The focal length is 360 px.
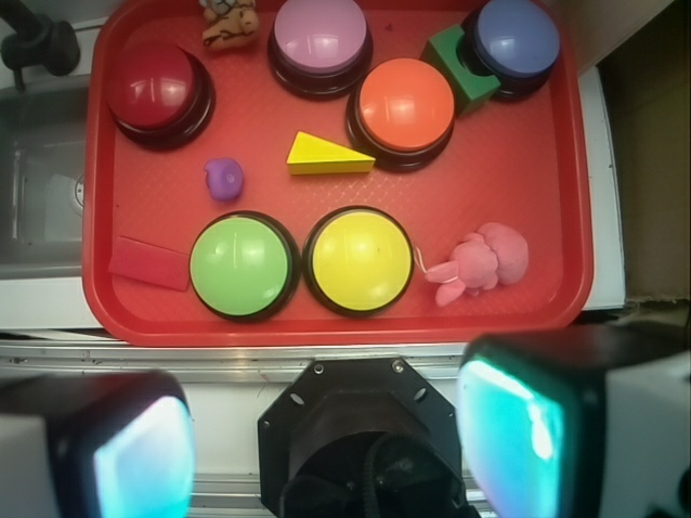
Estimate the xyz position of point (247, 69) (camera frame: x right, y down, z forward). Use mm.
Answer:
(-82, -160, 295)

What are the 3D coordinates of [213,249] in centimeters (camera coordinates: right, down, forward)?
(-9.4, -0.7, 25.0)

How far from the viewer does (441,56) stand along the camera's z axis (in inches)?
10.76

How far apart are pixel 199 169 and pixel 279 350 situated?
0.161m

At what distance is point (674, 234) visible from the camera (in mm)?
284

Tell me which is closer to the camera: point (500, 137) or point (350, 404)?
point (350, 404)

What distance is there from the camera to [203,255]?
0.824ft

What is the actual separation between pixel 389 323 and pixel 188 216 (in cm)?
18.3

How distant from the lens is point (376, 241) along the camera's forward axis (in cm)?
25.6

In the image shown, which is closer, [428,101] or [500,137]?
[428,101]

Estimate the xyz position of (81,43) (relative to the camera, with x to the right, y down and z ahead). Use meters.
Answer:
(-0.236, -0.195, 0.288)

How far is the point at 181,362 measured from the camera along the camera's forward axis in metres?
0.274

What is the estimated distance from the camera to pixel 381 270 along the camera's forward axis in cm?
25.6

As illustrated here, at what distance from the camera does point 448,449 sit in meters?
0.261

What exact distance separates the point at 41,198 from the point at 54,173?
2.4 centimetres

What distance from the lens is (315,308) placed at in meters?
0.284

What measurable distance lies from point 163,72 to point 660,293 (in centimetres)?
44.8

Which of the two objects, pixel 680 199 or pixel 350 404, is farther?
pixel 680 199

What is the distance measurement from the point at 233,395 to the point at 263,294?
91mm

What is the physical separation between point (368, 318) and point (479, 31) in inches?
9.46

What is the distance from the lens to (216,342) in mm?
271
